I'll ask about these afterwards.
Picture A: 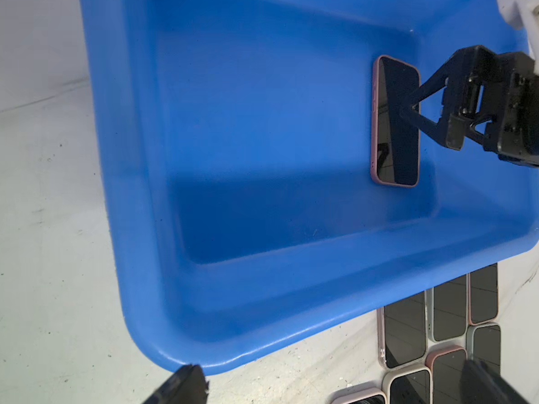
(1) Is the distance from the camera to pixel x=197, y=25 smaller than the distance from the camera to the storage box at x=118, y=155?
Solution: no
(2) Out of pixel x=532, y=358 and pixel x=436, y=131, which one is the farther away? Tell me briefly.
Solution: Pixel x=532, y=358.
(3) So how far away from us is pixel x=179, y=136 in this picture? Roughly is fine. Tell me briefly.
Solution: It's 280 mm away.
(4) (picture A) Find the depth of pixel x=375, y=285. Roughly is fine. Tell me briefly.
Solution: Roughly 205 mm.
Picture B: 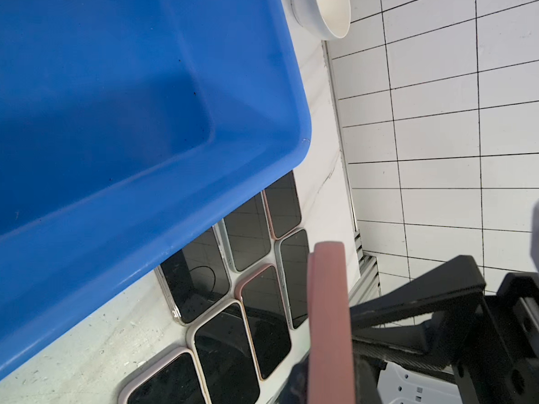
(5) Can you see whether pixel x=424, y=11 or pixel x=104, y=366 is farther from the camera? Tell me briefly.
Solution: Pixel x=424, y=11 is further away.
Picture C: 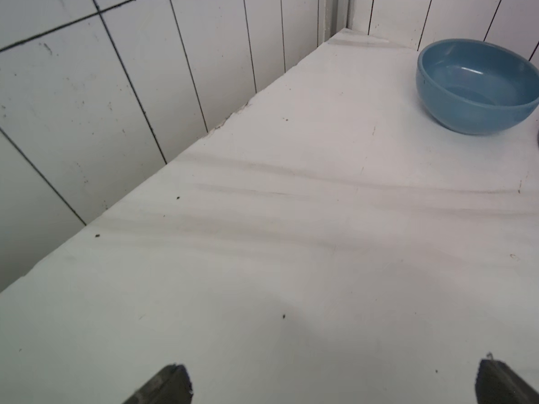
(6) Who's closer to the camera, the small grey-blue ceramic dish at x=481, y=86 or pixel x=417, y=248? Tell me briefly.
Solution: It looks like pixel x=417, y=248 is nearer.
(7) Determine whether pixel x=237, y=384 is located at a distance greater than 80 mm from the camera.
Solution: yes
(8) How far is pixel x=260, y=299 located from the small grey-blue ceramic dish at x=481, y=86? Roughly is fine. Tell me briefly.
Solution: About 325 mm.
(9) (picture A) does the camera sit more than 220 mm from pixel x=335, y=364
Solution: yes
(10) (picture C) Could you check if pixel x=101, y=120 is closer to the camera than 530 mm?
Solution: yes
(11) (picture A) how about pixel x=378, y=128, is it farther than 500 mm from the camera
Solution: no
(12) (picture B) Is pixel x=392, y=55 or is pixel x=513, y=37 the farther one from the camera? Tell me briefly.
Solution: I'd go with pixel x=392, y=55.
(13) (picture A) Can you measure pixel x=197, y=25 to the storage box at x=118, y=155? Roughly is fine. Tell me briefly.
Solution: Best guess: 187 mm.
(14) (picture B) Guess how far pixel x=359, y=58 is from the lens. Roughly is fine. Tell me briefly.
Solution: I'd say 598 mm.
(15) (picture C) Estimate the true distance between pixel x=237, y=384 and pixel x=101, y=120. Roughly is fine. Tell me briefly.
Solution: My estimate is 249 mm.
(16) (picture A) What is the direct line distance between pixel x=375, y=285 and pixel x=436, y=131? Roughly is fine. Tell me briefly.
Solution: Roughly 118 mm.
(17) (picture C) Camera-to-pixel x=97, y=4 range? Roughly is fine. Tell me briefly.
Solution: The depth is 280 mm.
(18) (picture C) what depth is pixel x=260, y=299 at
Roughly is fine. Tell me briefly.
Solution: The camera is 191 mm from pixel x=260, y=299.
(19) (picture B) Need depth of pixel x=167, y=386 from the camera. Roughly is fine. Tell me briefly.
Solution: Its depth is about 350 mm.
